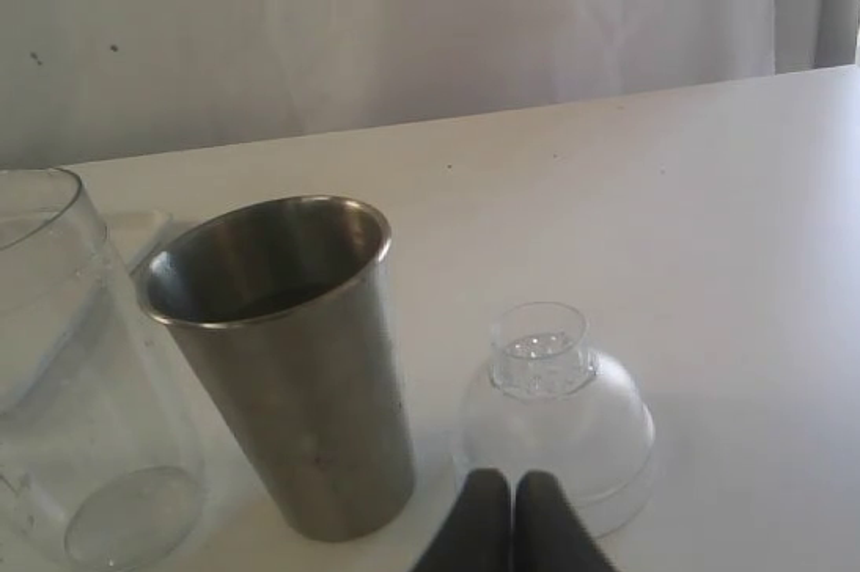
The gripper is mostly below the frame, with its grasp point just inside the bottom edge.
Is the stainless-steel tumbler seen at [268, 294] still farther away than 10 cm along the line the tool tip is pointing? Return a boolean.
True

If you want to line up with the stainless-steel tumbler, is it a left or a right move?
Left.

